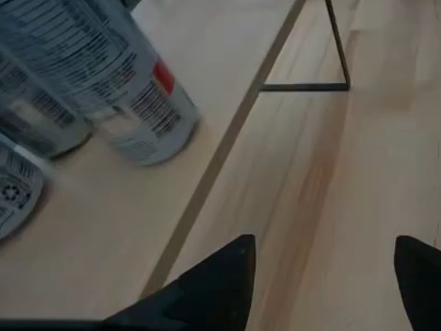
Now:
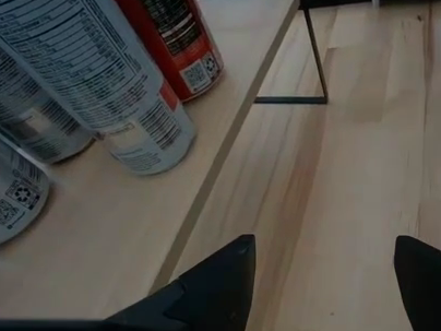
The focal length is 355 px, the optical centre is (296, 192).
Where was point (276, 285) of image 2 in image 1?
[290, 289]
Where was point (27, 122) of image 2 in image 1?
[18, 115]
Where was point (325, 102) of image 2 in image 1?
[347, 88]
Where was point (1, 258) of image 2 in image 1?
out of view
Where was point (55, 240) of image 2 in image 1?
[45, 242]
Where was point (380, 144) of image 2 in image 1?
[407, 135]
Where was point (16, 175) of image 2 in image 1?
[3, 172]
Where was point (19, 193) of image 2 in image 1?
[6, 192]
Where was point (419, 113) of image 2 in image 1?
out of view
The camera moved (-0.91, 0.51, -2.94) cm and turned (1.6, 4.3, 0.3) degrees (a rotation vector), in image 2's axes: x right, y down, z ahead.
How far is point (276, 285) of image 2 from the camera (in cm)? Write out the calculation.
Same point in image 1: (290, 289)
Lens distortion: small
Without the rotation = (290, 289) rotated by (-1.6, -4.3, -0.3) degrees = (264, 300)
Shift in y = 300 − 285 = 15 px
Pixels from centre = 300 − 192 = 108 px
Depth = (focal length × move down − pixels from centre × move ahead) / shift = (355 × 0.51 − 108 × (-2.94)) / 15 = (181.05 − (-317.52)) / 15 = 498.57 / 15 = 33.2 cm
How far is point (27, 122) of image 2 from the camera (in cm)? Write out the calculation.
Same point in image 1: (18, 115)
Lens distortion: small
Without the rotation = (18, 115) rotated by (-1.6, -4.3, -0.3) degrees = (-26, 122)
Shift in x = -26 − 27 = -53 px
Pixels from centre = -26 − 296 = -322 px
Depth = (focal length × move right − pixels from centre × move ahead) / shift = (355 × (-0.91) − (-322) × (-2.94)) / (-53) = (-323.05 − 946.68) / (-53) = -1269.73 / (-53) = 24.0 cm
